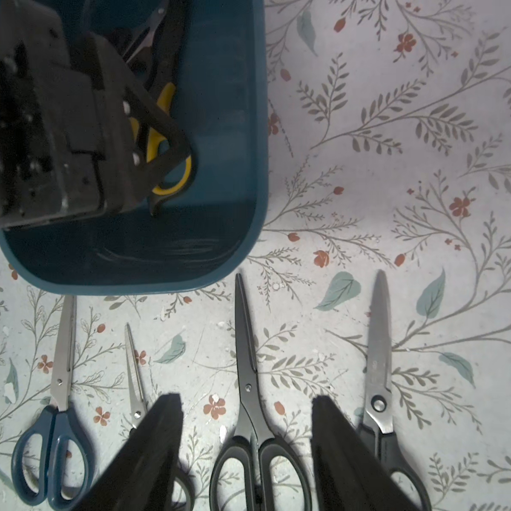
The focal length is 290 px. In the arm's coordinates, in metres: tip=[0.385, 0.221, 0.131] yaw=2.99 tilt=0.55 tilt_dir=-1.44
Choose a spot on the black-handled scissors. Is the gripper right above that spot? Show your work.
Black-handled scissors: at (253, 437)
Where the gripper would land: (271, 336)
Gap right in the image ~ -0.013 m
Gap up in the image ~ -0.067 m
Image right, in the arm's axes = (cos(yaw), sin(yaw)) = (cos(2.99), sin(2.99)) = (-0.989, 0.151)
Image up, in the arm's axes = (-sin(yaw), cos(yaw)) = (-0.151, -0.989)
Move = gap right * image right + gap up * image up = -0.013 * (-0.989, 0.151) + (-0.067) * (-0.151, -0.989) = (0.023, 0.064) m
Target = tip + move = (0.385, 0.221) + (0.023, 0.064) = (0.408, 0.285) m
Distance to move = sqrt(0.023**2 + 0.064**2) = 0.068 m
Lined up (within 0.02 m)? 0.068 >= 0.02, so no
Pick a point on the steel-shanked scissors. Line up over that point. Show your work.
Steel-shanked scissors: at (57, 426)
Where the gripper would land: (271, 336)
Gap right in the image ~ -0.167 m
Gap up in the image ~ -0.070 m
Image right, in the arm's axes = (cos(yaw), sin(yaw)) = (cos(2.99), sin(2.99)) = (-0.989, 0.151)
Image up, in the arm's axes = (-sin(yaw), cos(yaw)) = (-0.151, -0.989)
Move = gap right * image right + gap up * image up = -0.167 * (-0.989, 0.151) + (-0.070) * (-0.151, -0.989) = (0.176, 0.044) m
Target = tip + move = (0.385, 0.221) + (0.176, 0.044) = (0.561, 0.265) m
Distance to move = sqrt(0.176**2 + 0.044**2) = 0.181 m
Lined up to begin with (within 0.02 m)? 0.181 >= 0.02, so no
